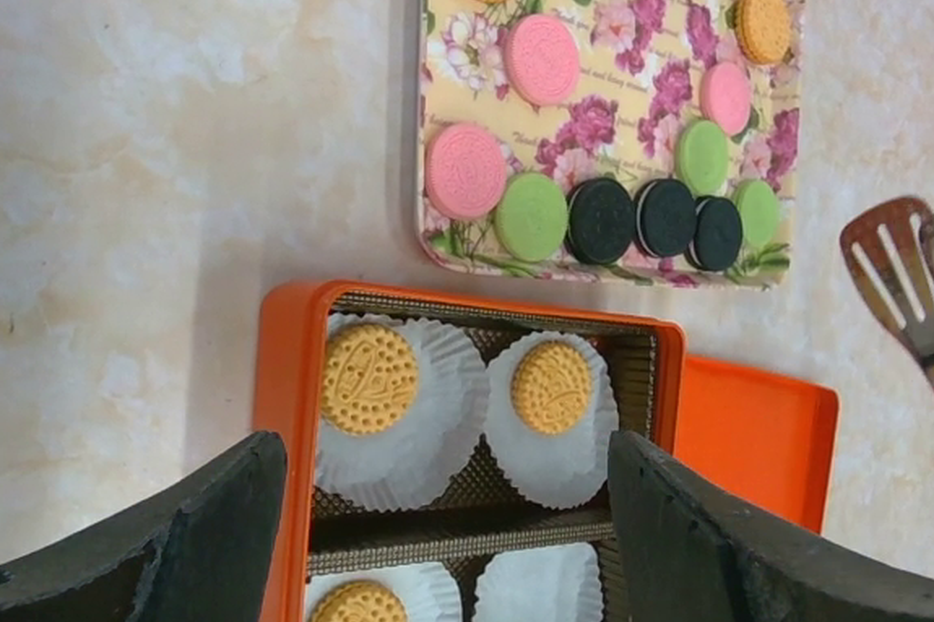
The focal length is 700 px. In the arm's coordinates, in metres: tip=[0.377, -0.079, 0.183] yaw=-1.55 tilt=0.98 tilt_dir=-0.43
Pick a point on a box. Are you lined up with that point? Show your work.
Box: at (286, 372)
Where the gripper would land if lowered vertically: (220, 391)
Error right in the picture: about 0.014 m
Error up in the picture: about 0.009 m
Picture right, in the arm's axes = (cos(yaw), sin(yaw)) = (cos(-1.55), sin(-1.55)) = (0.021, -1.000)
Picture up, in the arm's axes = (-sin(yaw), cos(yaw)) = (1.000, 0.021)
Move = error right * picture right + error up * picture up = 0.014 * (0.021, -1.000) + 0.009 * (1.000, 0.021) = (0.009, -0.014) m
Goal = tip + move = (0.377, -0.079) + (0.009, -0.014) = (0.386, -0.093) m
Length of the move = sqrt(0.009^2 + (-0.014)^2) = 0.017 m
Lined up (within 0.02 m)? 0.017 < 0.02, so yes
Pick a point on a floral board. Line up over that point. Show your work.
Floral board: at (596, 127)
Where the gripper would land if lowered vertically: (220, 391)
Error right in the picture: about 0.200 m
Error up in the picture: about 0.138 m
Picture right, in the arm's axes = (cos(yaw), sin(yaw)) = (cos(-1.55), sin(-1.55)) = (0.021, -1.000)
Picture up, in the arm's axes = (-sin(yaw), cos(yaw)) = (1.000, 0.021)
Move = error right * picture right + error up * picture up = 0.200 * (0.021, -1.000) + 0.138 * (1.000, 0.021) = (0.142, -0.197) m
Goal = tip + move = (0.377, -0.079) + (0.142, -0.197) = (0.519, -0.276) m
Length of the move = sqrt(0.142^2 + (-0.197)^2) = 0.243 m
Lined up already (within 0.02 m)? 0.243 >= 0.02, so no
